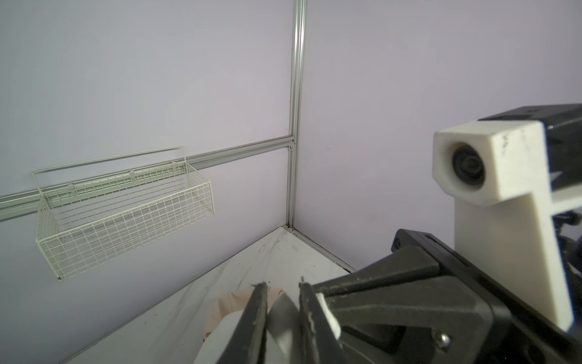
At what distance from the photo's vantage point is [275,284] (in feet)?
2.263

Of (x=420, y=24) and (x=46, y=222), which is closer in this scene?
(x=46, y=222)

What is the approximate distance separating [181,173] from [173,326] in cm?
39.7

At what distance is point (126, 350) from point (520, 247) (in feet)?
2.458

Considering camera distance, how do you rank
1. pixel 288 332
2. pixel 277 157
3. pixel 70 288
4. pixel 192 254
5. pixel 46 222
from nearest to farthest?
pixel 288 332
pixel 46 222
pixel 70 288
pixel 192 254
pixel 277 157

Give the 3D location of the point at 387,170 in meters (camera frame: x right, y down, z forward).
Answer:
(0.313, -0.028, 0.631)

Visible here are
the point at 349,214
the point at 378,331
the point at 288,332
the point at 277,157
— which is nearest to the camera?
the point at 288,332

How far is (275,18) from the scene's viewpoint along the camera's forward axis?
2.079 feet

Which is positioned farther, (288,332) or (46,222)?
(46,222)

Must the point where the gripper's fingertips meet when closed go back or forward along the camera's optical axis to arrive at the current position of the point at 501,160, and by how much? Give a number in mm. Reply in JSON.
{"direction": "back", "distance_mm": 17}

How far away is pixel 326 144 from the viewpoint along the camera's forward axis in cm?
76.3

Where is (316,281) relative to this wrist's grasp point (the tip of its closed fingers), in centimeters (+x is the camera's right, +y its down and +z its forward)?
(10.3, 28.0, 60.9)

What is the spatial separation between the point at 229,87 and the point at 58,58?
335mm

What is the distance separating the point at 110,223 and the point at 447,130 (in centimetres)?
62.9

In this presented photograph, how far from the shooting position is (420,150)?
0.557 meters

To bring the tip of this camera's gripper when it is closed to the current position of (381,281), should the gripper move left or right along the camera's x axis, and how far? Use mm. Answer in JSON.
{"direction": "right", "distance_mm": 52}

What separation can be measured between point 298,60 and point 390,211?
0.581 metres

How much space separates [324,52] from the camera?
677mm

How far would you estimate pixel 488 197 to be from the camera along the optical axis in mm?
84

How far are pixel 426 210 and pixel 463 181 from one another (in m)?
0.586

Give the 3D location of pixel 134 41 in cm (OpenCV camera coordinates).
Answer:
(-31.0, -26.4, 41.4)

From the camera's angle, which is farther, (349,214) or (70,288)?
(349,214)

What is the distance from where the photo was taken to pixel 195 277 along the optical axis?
2.347ft

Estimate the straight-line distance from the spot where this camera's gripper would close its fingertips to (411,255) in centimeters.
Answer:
8.1

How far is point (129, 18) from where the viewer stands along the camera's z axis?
40.0 cm

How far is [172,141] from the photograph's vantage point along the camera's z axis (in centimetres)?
52.2

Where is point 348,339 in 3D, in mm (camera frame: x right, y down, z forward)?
(34, 83, 112)
